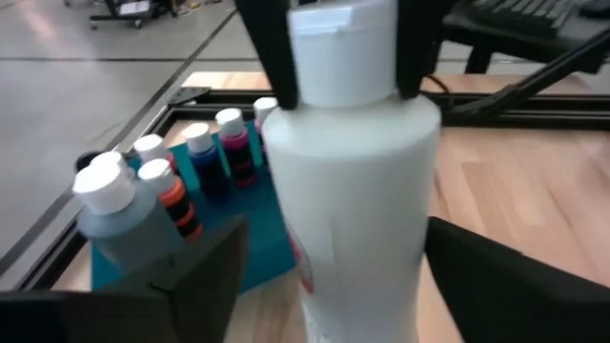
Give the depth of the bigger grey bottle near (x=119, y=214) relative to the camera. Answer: The bigger grey bottle near (x=119, y=214) has a depth from the camera of 193 millimetres.
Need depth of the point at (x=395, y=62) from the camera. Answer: The range from the camera to the point at (x=395, y=62) is 75 millimetres.
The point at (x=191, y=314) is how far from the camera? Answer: The estimated depth of the point at (x=191, y=314) from the camera is 67 millimetres.
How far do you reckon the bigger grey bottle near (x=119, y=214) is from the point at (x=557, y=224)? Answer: Going straight from the bigger grey bottle near (x=119, y=214) to the point at (x=557, y=224) covers 421 millimetres.
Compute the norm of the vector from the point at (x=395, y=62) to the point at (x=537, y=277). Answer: The straight-line distance between the point at (x=395, y=62) and the point at (x=537, y=277) is 57 millimetres.
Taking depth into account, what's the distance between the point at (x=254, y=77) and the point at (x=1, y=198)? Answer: The 3D distance between the point at (x=254, y=77) and the point at (x=1, y=198) comes to 1807 millimetres.
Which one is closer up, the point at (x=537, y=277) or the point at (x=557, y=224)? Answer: Looking at the point at (x=537, y=277) and the point at (x=557, y=224), what sits nearer the lens is the point at (x=537, y=277).
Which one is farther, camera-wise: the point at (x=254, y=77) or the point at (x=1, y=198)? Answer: Out of the point at (x=254, y=77) and the point at (x=1, y=198), the one further from the camera is the point at (x=1, y=198).
